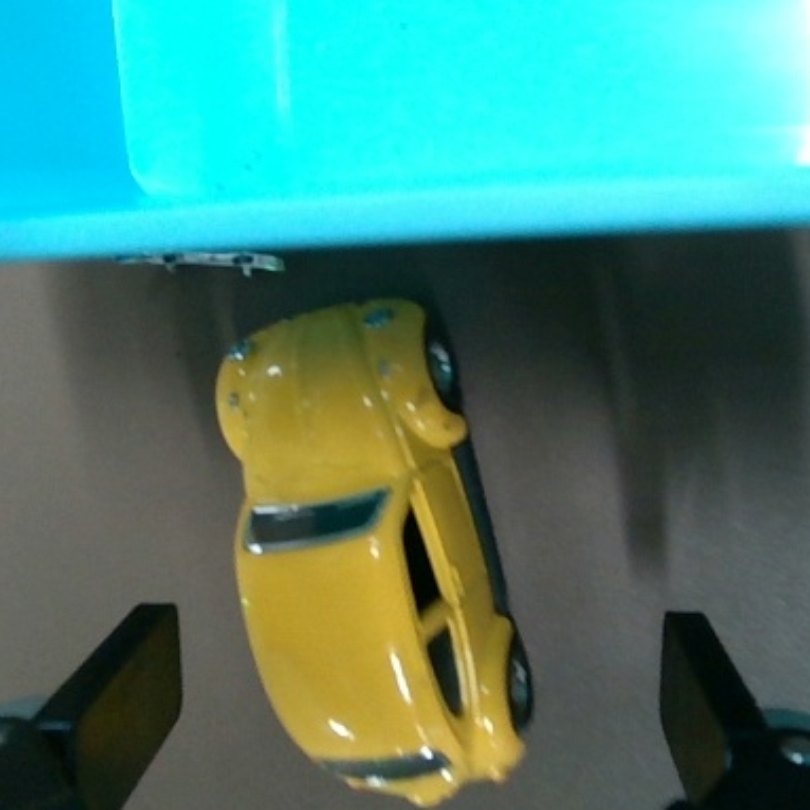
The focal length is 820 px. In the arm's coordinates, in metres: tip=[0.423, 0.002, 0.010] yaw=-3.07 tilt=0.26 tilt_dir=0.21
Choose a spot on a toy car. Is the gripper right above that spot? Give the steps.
Toy car: at (366, 553)
Where the gripper would land: (422, 657)
Gap right in the image: about -0.005 m
Gap up in the image: about 0.026 m
Image right, in the arm's axes = (cos(yaw), sin(yaw)) = (cos(-3.07), sin(-3.07)) = (-0.997, -0.072)
Image up, in the arm's axes = (-sin(yaw), cos(yaw)) = (0.072, -0.997)
Move = gap right * image right + gap up * image up = -0.005 * (-0.997, -0.072) + 0.026 * (0.072, -0.997) = (0.007, -0.026) m
Goal = tip + move = (0.423, 0.002) + (0.007, -0.026) = (0.430, -0.024) m
Length of the move = sqrt(0.007^2 + (-0.026)^2) = 0.027 m
Lined up (within 0.02 m)? 0.027 >= 0.02, so no
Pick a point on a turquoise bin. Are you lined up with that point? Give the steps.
Turquoise bin: at (637, 22)
Where the gripper would land: (422, 657)
Gap right in the image: about 0.041 m
Gap up in the image: about 0.123 m
Image right, in the arm's axes = (cos(yaw), sin(yaw)) = (cos(-3.07), sin(-3.07)) = (-0.997, -0.072)
Image up, in the arm's axes = (-sin(yaw), cos(yaw)) = (0.072, -0.997)
Move = gap right * image right + gap up * image up = 0.041 * (-0.997, -0.072) + 0.123 * (0.072, -0.997) = (-0.032, -0.126) m
Goal = tip + move = (0.423, 0.002) + (-0.032, -0.126) = (0.391, -0.124) m
Length of the move = sqrt((-0.032)^2 + (-0.126)^2) = 0.130 m
Lined up (within 0.02 m)? 0.130 >= 0.02, so no
